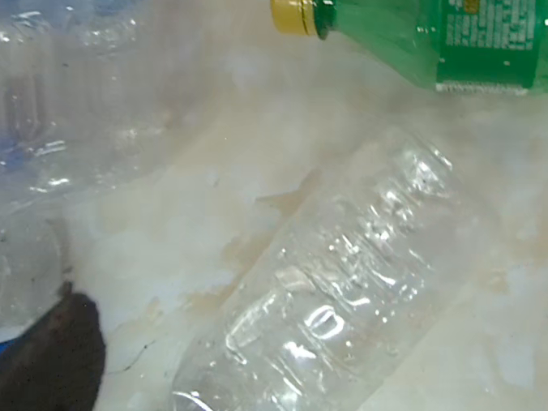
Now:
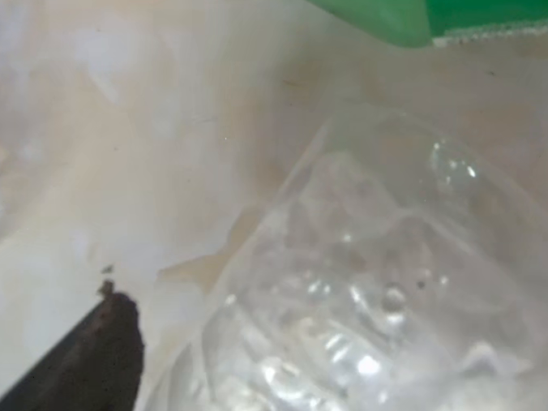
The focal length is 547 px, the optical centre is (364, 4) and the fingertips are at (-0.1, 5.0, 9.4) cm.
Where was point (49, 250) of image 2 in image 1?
[191, 177]
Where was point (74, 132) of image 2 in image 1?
[218, 110]
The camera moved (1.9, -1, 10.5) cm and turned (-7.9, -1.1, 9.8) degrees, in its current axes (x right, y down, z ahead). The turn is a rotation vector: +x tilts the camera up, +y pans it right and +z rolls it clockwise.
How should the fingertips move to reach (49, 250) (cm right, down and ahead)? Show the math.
Match in image 1: (191, 177)
Lens distortion: small
Without the rotation = (191, 177) rotated by (7.9, 1.1, -9.8) degrees = (233, 121)
Parallax in x = 233 - 49 = 184 px
Pixels from centre = 233 - 364 = -131 px
Depth = (focal length * move right - pixels from centre * move ahead) / parallax = (547 * 1.9 - (-131) * 10.5) / 184 = (1039.3 - (-1375.5)) / 184 = 2414.8 / 184 = 13.1 cm
Right of the camera: about -7.5 cm
Down from the camera: about 5.6 cm
Offset = (right, down, depth) - fingertips = (-7.5, 5.6, 13.1) - (-0.1, 5.0, 9.4) = (-7.4, 0.6, 3.7) cm
Would the fingertips close on that exact spot? no
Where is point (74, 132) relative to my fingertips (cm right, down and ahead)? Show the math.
Match in image 1: (218, 110)
Lens distortion: small
Without the rotation = (218, 110) rotated by (7.9, 1.1, -9.8) degrees = (245, 55)
Parallax in x = 245 - 74 = 171 px
Pixels from centre = 245 - 364 = -119 px
Depth = (focal length * move right - pixels from centre * move ahead) / parallax = (547 * 1.9 - (-119) * 10.5) / 171 = (1039.3 - (-1249.5)) / 171 = 2288.8 / 171 = 13.4 cm
Right of the camera = (x - centre x) * depth / focal length = (74 - 364) * 13.4 / 547 = -7.1 cm
Down from the camera = (y - centre y) * depth / focal length = (132 - 4) * 13.4 / 547 = 3.1 cm
Offset = (right, down, depth) - fingertips = (-7.1, 3.1, 13.4) - (-0.1, 5.0, 9.4) = (-7.0, -1.9, 4.0) cm
Would the fingertips close on that exact spot? no
